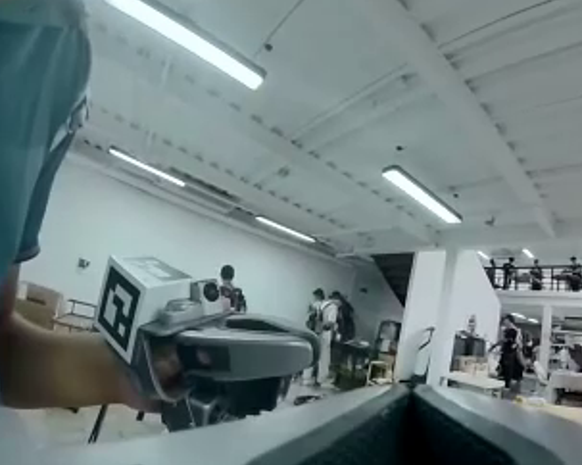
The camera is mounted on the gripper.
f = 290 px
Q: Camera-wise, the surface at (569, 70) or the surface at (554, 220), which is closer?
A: the surface at (569, 70)
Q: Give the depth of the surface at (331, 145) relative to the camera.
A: about 2.92 meters
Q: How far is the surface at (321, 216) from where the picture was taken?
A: about 5.17 meters
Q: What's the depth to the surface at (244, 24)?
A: about 1.83 meters
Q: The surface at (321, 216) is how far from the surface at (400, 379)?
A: about 3.18 meters
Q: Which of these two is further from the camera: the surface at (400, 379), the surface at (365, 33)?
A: the surface at (400, 379)
